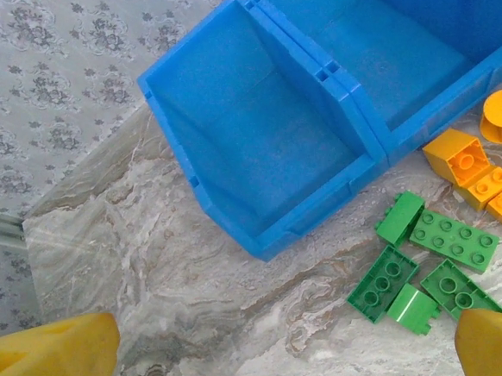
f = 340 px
Input: If you covered the half of the photo that doesn't show the small green brick at (447, 285), which half would stay visible, right or left?
Output: right
Input: To approach the small green brick at (447, 285) from its side facing toward the gripper, should you come in from the left or right, in the camera's view?
Output: left
Input: In a right-to-left scan of the image, is the long green brick at (395, 228) met after or before the midpoint?
Output: before
